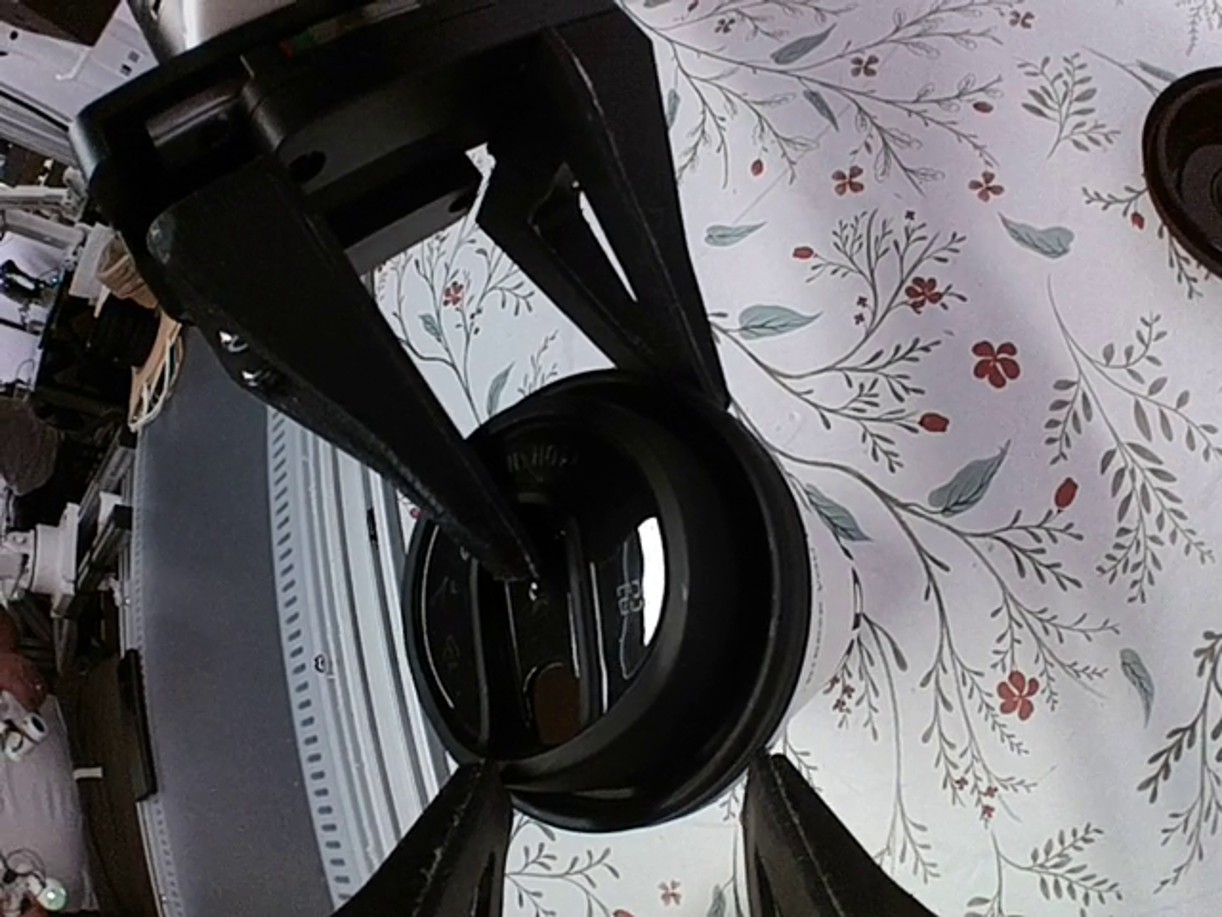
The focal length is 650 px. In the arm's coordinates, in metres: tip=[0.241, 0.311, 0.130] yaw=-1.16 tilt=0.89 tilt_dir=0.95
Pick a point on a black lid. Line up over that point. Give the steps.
Black lid: at (592, 612)
Where the gripper would land: (632, 783)
Gap right in the picture ≈ -0.006 m
Gap up in the picture ≈ 0.029 m
Picture right, in the arm's axes = (cos(yaw), sin(yaw)) = (cos(-1.16), sin(-1.16)) = (0.399, -0.917)
Picture up, in the arm's axes = (-sin(yaw), cos(yaw)) = (0.917, 0.399)
Move = gap right × picture right + gap up × picture up = -0.006 × (0.399, -0.917) + 0.029 × (0.917, 0.399) = (0.024, 0.017) m
Target = tip + move = (0.241, 0.311) + (0.024, 0.017) = (0.265, 0.328) m
Distance to move = √(0.024² + 0.017²) = 0.029 m
Lined up already (within 0.02 m)? 0.029 ≥ 0.02, so no
